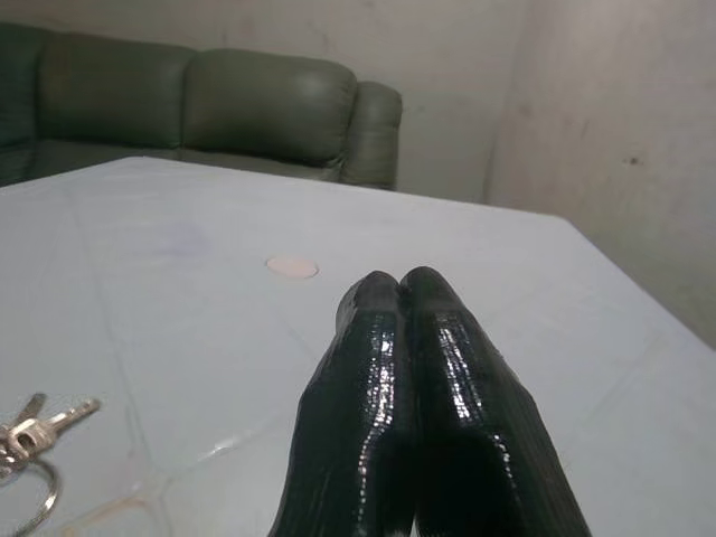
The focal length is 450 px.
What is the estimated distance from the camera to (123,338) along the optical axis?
0.949 ft

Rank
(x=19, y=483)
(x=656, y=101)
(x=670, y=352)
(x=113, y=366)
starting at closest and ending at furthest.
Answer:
(x=19, y=483) < (x=113, y=366) < (x=670, y=352) < (x=656, y=101)

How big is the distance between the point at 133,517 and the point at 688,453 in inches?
11.37

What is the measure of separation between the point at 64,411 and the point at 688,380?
406 millimetres

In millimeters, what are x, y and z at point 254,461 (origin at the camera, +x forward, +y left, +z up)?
(213, 48, -93)

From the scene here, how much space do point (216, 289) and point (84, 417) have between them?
0.521 feet

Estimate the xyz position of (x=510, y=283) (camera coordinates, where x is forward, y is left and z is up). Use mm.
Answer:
(469, -158, -21)

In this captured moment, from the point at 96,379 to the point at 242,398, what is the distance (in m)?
0.081

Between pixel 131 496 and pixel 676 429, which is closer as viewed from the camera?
pixel 131 496

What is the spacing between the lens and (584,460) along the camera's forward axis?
0.797 feet

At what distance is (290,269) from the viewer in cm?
42.5

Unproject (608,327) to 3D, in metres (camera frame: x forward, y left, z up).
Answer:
(0.404, -0.224, -0.057)

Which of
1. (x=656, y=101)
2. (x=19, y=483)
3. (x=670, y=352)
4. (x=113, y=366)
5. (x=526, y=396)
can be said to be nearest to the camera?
(x=526, y=396)

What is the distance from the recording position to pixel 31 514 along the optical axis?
17.4cm

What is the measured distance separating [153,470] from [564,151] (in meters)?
1.035

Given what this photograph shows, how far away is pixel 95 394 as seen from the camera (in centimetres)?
23.8

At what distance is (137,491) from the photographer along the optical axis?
0.189m

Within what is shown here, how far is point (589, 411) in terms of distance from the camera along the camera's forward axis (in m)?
0.284

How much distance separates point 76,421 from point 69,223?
1.008 feet

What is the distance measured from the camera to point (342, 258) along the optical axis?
1.530 feet

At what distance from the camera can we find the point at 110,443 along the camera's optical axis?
210 millimetres

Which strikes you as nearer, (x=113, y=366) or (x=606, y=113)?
(x=113, y=366)

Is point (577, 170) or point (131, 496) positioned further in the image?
point (577, 170)
